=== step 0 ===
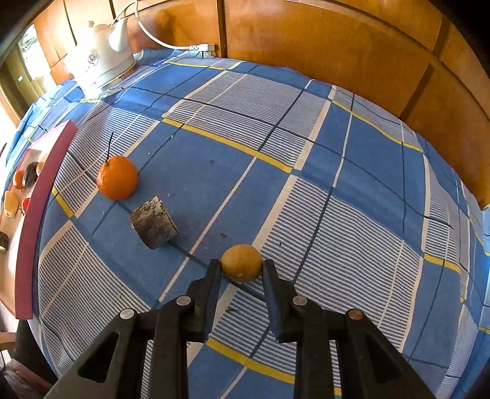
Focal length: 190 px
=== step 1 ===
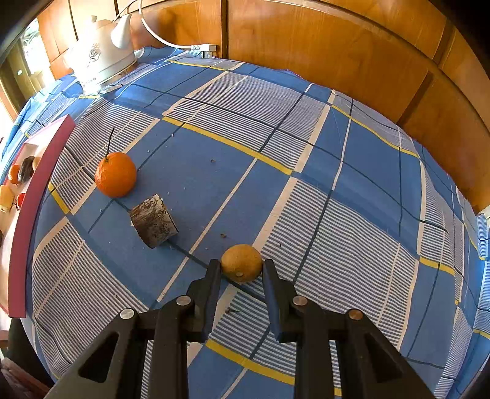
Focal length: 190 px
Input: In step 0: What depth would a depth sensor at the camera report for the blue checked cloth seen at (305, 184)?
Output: 161 millimetres
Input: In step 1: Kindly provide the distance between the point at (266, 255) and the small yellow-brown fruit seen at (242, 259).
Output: 28 millimetres
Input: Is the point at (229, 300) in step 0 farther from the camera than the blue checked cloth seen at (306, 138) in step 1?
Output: no
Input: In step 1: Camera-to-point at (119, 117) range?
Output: 199 millimetres
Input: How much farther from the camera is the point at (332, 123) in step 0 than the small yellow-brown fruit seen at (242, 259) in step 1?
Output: 81 millimetres
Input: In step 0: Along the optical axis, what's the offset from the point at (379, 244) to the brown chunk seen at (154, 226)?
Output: -21 millimetres
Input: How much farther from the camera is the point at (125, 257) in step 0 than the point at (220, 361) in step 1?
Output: 32 millimetres
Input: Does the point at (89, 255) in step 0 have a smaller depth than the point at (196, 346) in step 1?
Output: no
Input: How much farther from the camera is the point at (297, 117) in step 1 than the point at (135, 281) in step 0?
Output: 78 millimetres
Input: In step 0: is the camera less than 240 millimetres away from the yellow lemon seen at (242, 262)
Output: yes
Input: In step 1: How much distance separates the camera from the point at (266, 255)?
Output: 137 millimetres
